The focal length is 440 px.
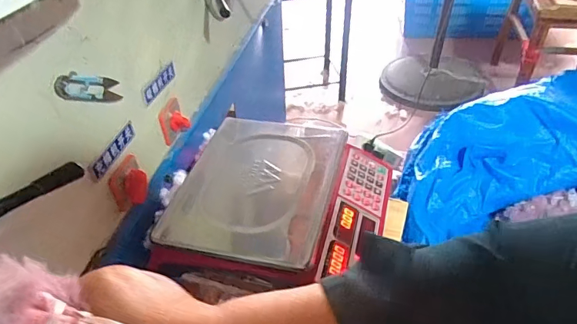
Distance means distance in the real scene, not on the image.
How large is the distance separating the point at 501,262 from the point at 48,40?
453 millimetres

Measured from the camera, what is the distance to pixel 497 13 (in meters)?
2.098

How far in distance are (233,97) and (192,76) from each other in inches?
28.67

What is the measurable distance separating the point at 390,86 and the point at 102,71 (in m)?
1.551

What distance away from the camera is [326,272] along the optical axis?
60.1 cm

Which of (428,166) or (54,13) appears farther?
(428,166)

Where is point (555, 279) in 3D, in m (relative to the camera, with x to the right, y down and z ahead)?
(0.153, 0.067, 0.255)

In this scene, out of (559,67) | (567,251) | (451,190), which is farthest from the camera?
(559,67)

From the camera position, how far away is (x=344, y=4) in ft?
5.352

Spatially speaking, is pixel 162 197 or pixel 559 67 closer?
pixel 162 197

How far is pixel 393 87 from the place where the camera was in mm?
1915

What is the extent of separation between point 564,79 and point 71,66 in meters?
1.369

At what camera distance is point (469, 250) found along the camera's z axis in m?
0.296

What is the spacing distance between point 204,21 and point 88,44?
342 mm

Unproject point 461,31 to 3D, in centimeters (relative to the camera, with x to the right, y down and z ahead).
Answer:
(85.7, -64.8, 219.1)

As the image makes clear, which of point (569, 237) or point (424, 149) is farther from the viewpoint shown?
point (424, 149)

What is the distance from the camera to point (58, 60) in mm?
467

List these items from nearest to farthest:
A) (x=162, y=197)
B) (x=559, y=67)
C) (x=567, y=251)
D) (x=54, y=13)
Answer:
1. (x=567, y=251)
2. (x=54, y=13)
3. (x=162, y=197)
4. (x=559, y=67)

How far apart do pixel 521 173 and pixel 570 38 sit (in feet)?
2.033

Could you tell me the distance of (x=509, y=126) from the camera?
118.9 centimetres

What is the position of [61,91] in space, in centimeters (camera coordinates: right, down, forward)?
(-23.8, -7.4, 46.6)

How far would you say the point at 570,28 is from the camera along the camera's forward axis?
1490mm

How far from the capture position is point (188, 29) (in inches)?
30.43
